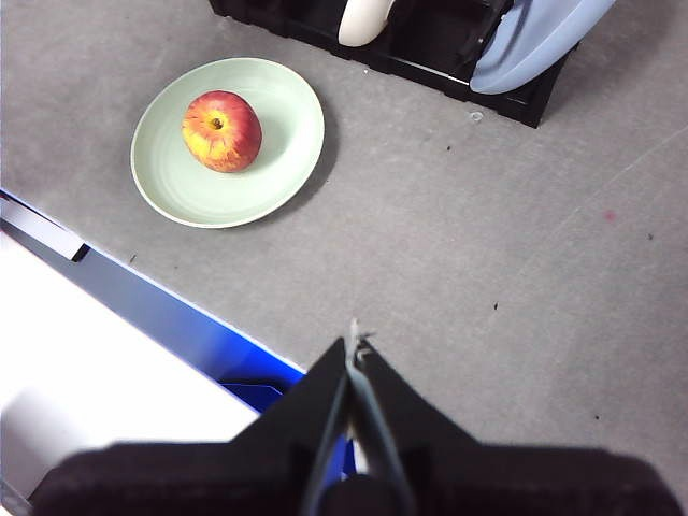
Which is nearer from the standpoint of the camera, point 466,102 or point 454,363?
point 454,363

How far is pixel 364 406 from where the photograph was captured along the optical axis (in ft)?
0.331

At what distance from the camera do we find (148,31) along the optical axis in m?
0.580

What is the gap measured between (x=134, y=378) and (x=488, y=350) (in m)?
0.313

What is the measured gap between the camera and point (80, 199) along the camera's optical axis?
50.6 centimetres

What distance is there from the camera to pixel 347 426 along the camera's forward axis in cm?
11.9

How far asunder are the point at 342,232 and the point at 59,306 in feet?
0.929

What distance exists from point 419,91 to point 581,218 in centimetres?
20.5

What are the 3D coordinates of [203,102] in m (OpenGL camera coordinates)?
(-0.137, 0.141, -0.446)

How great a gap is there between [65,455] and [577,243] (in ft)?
1.592

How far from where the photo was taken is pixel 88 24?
59.7cm

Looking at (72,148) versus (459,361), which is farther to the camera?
(72,148)

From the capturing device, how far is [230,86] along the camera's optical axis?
0.526 meters

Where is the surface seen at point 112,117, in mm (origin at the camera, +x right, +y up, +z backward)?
(-267, 154, -541)

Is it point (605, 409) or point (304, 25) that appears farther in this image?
point (304, 25)

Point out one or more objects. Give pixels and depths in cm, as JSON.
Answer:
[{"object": "green plate", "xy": [274, 140], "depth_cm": 50.7}]

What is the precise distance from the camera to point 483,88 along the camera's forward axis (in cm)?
43.1

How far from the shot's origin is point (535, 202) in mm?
448
